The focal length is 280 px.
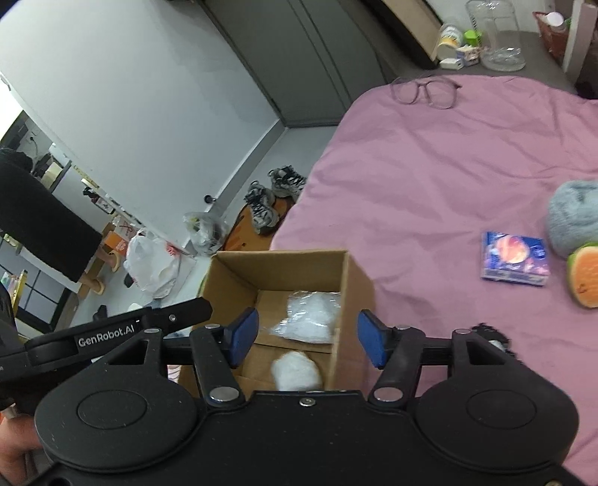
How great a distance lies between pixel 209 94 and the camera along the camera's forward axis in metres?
1.154

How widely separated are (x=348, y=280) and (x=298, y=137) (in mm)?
1386

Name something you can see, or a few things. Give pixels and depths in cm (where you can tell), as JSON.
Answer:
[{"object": "grey fluffy ball", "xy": [576, 217]}, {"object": "small blue packet", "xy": [515, 257], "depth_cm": 21.6}, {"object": "pink bed sheet", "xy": [429, 168], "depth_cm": 33.9}, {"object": "open cardboard box", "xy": [232, 272], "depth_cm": 31.5}, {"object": "orange melon-slice plush", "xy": [585, 279]}]

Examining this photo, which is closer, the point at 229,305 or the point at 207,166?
the point at 229,305

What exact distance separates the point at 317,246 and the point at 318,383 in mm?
175

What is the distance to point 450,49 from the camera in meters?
0.493

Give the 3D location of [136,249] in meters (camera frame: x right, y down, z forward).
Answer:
(-0.780, 0.015, 1.116)

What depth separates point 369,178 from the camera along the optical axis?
38.3 centimetres

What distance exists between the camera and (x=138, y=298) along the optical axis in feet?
4.370

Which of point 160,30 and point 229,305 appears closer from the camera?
point 229,305

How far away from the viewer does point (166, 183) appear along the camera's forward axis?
1.124m

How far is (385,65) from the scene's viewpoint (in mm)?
529

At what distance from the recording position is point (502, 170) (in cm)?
28.4

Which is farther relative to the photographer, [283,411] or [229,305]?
[229,305]

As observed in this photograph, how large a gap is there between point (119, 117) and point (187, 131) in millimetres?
340

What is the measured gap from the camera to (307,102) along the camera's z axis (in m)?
1.323

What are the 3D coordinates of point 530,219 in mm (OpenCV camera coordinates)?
(252, -30, 238)

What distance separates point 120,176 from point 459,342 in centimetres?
124.4
